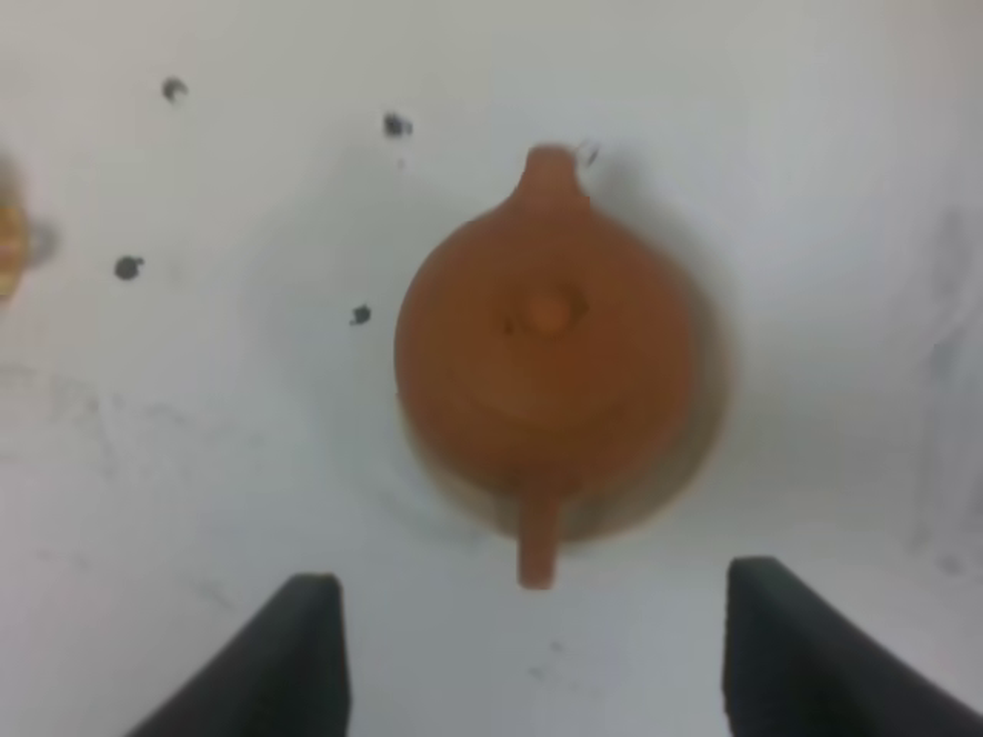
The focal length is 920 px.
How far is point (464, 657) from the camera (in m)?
0.29
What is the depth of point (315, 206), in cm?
33.1
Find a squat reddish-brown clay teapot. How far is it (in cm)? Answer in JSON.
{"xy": [547, 333], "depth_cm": 23.8}
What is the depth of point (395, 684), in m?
0.11
